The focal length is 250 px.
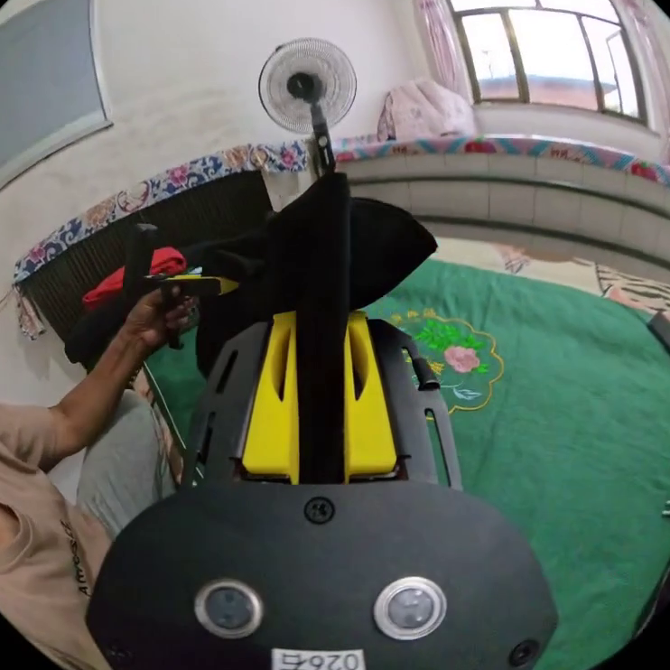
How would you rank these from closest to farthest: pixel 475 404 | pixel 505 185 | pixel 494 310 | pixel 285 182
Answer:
pixel 475 404, pixel 494 310, pixel 505 185, pixel 285 182

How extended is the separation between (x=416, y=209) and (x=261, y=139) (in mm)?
1051

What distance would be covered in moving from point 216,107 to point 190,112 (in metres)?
0.156

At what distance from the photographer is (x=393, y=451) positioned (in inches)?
2.55

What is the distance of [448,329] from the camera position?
49.1 cm

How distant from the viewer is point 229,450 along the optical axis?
0.206 feet

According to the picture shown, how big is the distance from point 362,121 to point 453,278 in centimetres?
203.1

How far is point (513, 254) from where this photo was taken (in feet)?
2.240

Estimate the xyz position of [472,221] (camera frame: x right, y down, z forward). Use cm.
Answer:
(75.0, -59.8, 117.4)

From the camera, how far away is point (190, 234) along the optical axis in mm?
1077

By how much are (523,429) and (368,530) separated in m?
0.390

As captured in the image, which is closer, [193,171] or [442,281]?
[442,281]

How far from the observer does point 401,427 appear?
7.1 centimetres

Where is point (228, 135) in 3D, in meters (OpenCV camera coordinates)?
(-0.607, -1.136, 1.104)

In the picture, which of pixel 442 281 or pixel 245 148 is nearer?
pixel 442 281

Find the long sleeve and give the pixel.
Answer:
(325, 257)

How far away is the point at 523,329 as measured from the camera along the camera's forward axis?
0.440m

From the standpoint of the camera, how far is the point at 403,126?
1.709 meters
